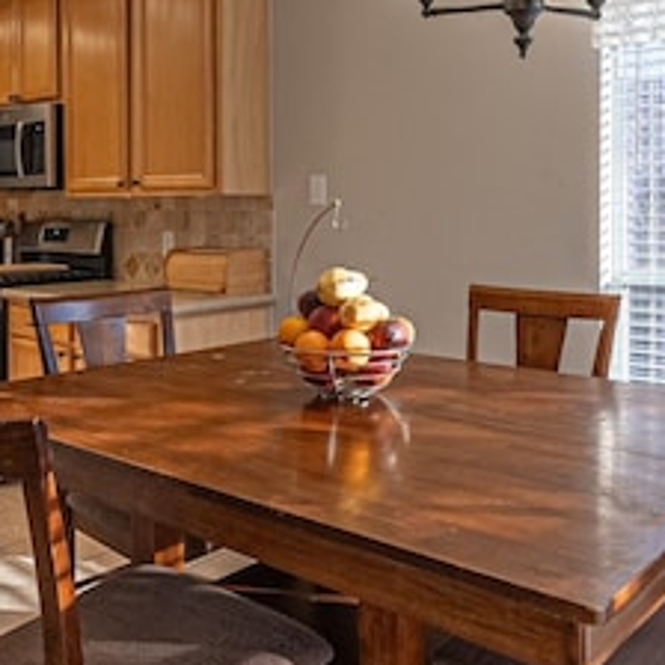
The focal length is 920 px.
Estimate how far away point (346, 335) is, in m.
1.742
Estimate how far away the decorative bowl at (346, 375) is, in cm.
173.6
